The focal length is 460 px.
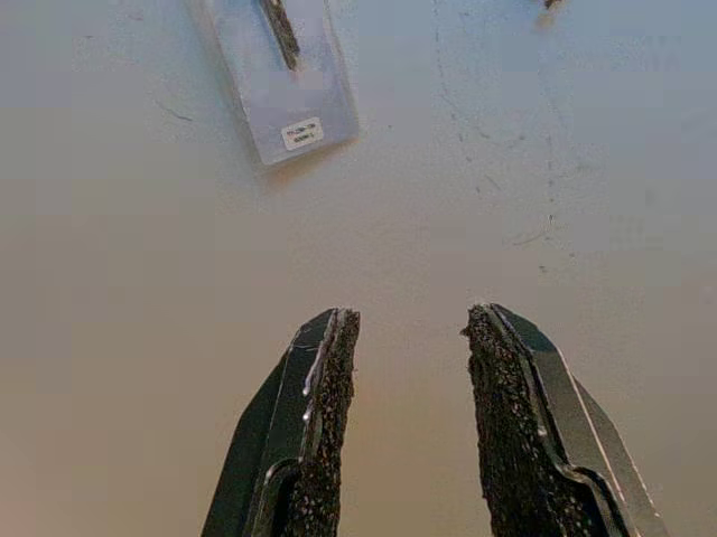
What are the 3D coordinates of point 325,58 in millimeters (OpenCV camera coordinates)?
(-17, -94, 205)

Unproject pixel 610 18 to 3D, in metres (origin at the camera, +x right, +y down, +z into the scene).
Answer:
(0.125, -0.126, 0.229)

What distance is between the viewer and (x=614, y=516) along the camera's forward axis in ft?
0.198

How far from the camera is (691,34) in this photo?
23.3cm

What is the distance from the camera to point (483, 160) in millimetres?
233

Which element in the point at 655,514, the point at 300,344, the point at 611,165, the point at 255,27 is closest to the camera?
the point at 655,514

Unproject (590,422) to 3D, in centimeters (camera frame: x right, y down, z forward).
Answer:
(3.6, 2.5, 7.1)

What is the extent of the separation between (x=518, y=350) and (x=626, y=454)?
23mm

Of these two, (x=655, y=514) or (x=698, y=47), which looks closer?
(x=655, y=514)

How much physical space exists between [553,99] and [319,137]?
120mm

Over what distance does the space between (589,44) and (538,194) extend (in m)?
0.079

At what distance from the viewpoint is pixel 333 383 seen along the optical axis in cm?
9.2

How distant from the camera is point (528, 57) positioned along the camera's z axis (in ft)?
0.728

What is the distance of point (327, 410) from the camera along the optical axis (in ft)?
0.279

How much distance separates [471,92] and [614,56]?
0.083 metres

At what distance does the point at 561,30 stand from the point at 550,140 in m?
0.053

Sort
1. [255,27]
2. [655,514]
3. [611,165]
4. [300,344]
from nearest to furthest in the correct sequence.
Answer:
[655,514]
[300,344]
[255,27]
[611,165]

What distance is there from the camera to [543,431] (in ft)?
0.230

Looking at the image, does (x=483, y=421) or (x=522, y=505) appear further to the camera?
(x=483, y=421)

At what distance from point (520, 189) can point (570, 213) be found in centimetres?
3.5

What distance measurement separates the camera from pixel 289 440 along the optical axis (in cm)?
7.1

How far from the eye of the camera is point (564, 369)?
0.079 metres

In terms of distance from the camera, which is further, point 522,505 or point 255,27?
point 255,27
